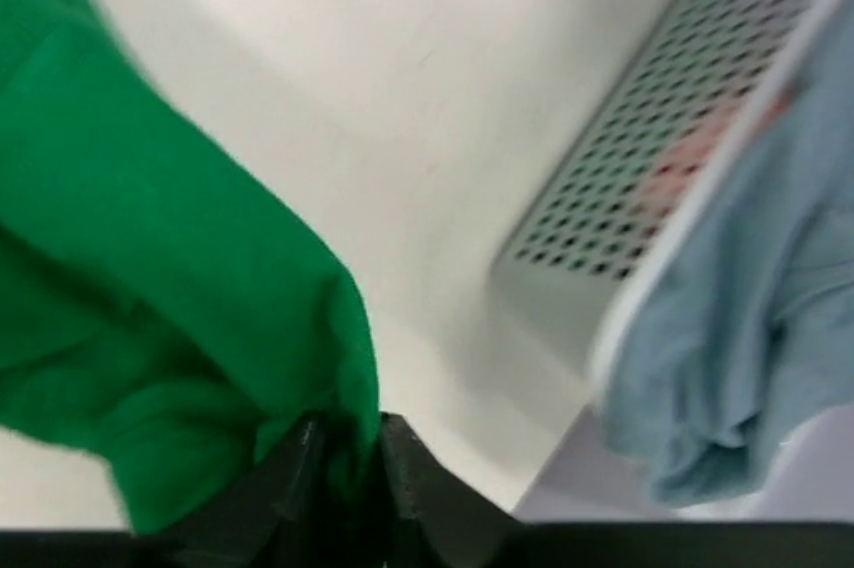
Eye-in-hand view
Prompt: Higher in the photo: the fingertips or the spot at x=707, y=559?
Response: In the photo, the fingertips appear higher than the spot at x=707, y=559.

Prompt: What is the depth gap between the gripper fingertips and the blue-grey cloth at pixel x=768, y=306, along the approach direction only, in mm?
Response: 101 mm in the pointing direction.

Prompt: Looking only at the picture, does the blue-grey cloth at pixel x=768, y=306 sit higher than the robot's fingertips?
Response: Yes.

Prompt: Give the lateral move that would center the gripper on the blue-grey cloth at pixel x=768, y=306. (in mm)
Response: 171 mm to the right.

